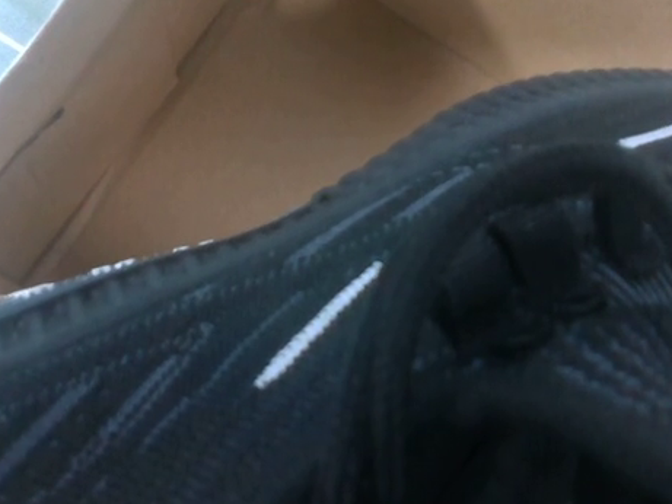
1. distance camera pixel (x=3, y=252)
0.335 metres
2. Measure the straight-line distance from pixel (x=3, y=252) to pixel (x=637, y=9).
0.254 metres
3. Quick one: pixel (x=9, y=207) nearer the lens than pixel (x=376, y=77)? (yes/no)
yes
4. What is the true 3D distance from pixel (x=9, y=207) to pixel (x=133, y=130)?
0.090 metres
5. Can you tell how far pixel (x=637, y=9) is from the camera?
0.336 metres
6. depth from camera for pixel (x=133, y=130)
0.397 metres
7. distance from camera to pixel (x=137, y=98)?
0.378 metres
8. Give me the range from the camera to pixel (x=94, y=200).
0.399 metres
